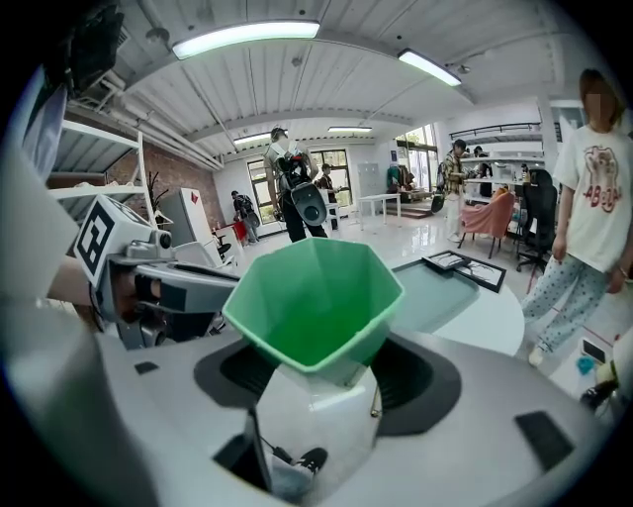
Looking at this photo, what's the depth of the spot at x=295, y=136?
=> 3.60 m.
Estimate the camera's range to the spot at x=337, y=164.
=> 4.59 m.
Depth estimate for the spot at x=270, y=228, please.
=> 4.44 m.
